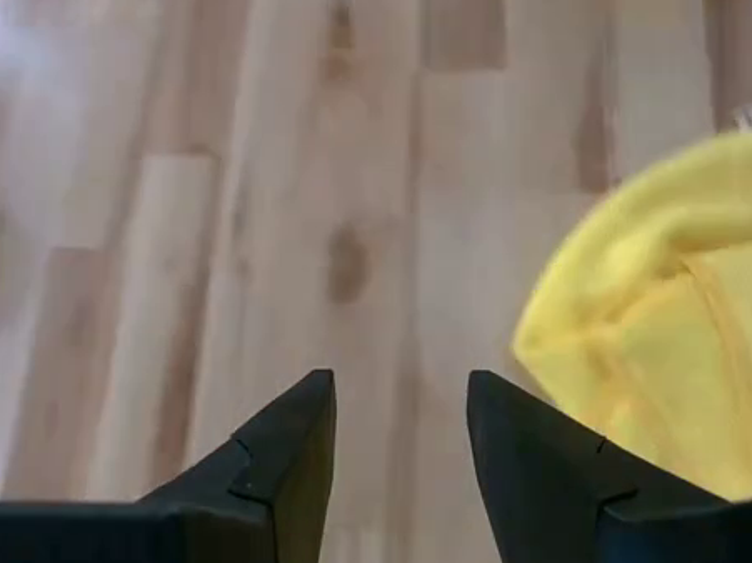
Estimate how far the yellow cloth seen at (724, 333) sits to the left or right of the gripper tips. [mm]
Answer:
Right 110 millimetres
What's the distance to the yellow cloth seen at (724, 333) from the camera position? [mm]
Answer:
Approx. 177 millimetres
